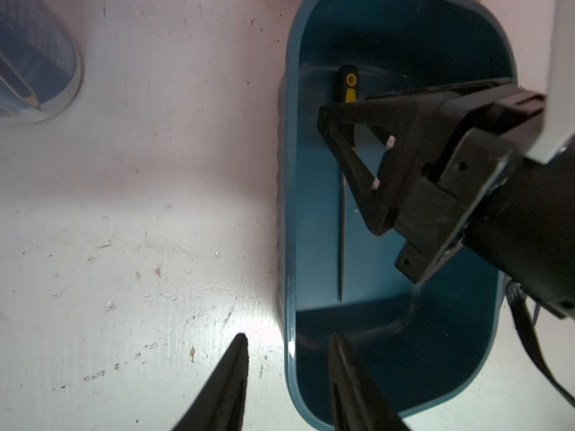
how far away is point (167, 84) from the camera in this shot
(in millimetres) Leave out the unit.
153

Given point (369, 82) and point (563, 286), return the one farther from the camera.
point (369, 82)

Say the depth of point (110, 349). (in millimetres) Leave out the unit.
160

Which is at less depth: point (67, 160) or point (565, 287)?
point (565, 287)

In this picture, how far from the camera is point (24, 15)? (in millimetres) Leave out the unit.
96

